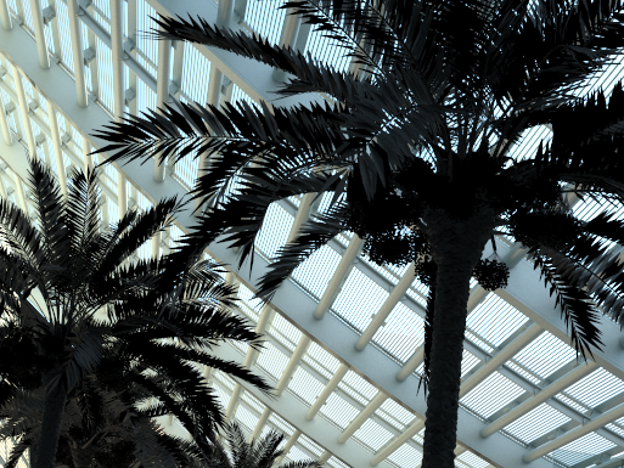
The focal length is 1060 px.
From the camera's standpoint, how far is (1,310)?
12.5 metres

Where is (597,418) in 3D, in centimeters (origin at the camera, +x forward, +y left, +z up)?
(1637, -452, -286)

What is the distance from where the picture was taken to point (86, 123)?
812 inches

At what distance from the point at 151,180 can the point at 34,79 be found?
2.75 m

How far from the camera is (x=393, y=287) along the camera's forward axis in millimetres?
17196

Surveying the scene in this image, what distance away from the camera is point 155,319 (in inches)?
481

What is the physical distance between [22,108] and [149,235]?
10.7 metres

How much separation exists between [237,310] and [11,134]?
742cm

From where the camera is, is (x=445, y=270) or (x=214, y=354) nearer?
(x=445, y=270)

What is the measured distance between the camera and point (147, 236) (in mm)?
14018

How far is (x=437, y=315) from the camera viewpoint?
781 cm

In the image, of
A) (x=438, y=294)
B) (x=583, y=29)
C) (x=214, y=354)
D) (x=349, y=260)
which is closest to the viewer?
(x=583, y=29)

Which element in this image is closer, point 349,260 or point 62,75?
point 349,260

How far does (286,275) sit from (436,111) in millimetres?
3503

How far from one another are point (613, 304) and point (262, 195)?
4101 millimetres

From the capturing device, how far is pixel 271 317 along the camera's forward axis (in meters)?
22.7

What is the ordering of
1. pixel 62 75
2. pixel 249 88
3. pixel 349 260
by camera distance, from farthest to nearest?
pixel 62 75 → pixel 349 260 → pixel 249 88

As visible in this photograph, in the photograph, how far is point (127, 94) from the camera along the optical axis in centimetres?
1932

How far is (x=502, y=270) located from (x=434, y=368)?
129 centimetres

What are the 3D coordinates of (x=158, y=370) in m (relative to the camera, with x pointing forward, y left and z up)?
(12.88, 1.85, -1.63)

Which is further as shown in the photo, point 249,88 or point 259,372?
point 259,372

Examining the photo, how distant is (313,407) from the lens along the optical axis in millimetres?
24351

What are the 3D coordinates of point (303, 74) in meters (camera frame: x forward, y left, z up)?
(8.09, 0.05, 1.11)
